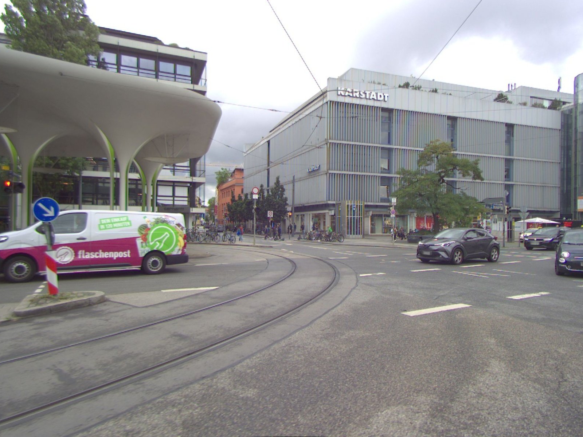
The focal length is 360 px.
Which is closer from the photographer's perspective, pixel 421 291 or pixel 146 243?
pixel 421 291

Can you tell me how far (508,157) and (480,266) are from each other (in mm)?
55479

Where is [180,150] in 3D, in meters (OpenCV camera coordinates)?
(-7.41, -4.34, 23.90)

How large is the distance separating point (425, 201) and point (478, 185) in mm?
28921

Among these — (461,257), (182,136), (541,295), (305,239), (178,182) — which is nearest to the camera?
(541,295)

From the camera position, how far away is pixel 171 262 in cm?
1117

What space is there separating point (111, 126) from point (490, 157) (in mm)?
57123

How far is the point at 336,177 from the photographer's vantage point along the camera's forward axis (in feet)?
160

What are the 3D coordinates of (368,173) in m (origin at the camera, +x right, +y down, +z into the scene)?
(10.72, -6.07, 50.34)

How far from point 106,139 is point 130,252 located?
850cm

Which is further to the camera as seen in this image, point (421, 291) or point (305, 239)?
point (305, 239)

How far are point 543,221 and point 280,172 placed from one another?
43287 millimetres

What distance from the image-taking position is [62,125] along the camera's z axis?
61.4 ft

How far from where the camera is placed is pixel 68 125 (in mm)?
18700

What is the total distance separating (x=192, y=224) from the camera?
1161 cm

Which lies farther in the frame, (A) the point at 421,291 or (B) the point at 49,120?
(B) the point at 49,120

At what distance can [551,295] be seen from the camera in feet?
25.2

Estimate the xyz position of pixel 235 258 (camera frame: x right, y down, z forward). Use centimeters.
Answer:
(-243, 168, 1559)

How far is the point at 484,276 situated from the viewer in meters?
10.4

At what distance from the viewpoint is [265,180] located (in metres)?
72.7

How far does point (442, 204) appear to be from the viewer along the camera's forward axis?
31802 mm

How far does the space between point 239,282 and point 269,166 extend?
6195 centimetres

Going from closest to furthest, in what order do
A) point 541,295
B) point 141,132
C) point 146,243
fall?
point 541,295 < point 146,243 < point 141,132
